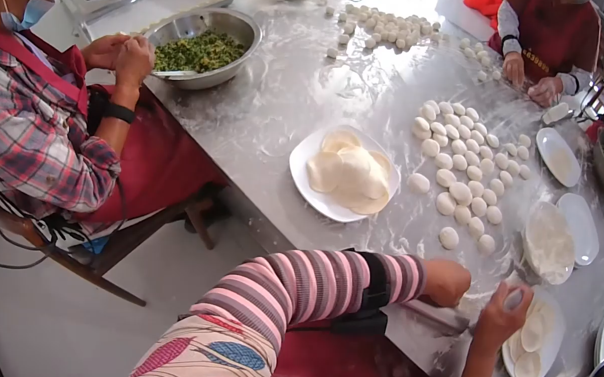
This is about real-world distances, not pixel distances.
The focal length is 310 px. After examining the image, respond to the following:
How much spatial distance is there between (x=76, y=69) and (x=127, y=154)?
209 millimetres

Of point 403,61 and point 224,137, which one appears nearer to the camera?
point 224,137

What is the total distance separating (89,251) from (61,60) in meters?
0.41

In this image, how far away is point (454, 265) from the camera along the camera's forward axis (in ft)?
1.25

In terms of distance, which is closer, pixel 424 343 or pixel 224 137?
pixel 424 343

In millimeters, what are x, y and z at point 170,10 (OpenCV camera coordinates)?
(-395, -554, 780)

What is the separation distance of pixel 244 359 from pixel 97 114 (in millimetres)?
495

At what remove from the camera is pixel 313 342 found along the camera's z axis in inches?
17.63

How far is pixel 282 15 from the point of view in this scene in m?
0.81

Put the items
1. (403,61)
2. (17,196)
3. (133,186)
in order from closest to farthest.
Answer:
(17,196) < (133,186) < (403,61)

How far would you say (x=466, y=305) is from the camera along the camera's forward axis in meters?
0.45

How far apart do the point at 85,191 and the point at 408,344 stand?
0.57 m

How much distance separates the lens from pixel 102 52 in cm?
49.5

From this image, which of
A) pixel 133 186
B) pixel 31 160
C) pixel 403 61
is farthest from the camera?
pixel 403 61

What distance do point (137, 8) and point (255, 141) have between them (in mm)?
748

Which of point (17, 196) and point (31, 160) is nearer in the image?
point (31, 160)

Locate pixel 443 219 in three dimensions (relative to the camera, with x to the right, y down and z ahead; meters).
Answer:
(0.263, 0.061, 0.532)

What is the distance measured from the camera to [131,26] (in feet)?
2.39

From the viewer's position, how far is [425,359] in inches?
16.28

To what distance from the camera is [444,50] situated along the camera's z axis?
2.714 feet

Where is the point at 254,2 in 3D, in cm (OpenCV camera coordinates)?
(-13.6, -58.8, 84.7)

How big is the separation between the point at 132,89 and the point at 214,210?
0.61 m

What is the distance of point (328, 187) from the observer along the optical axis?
1.694 ft
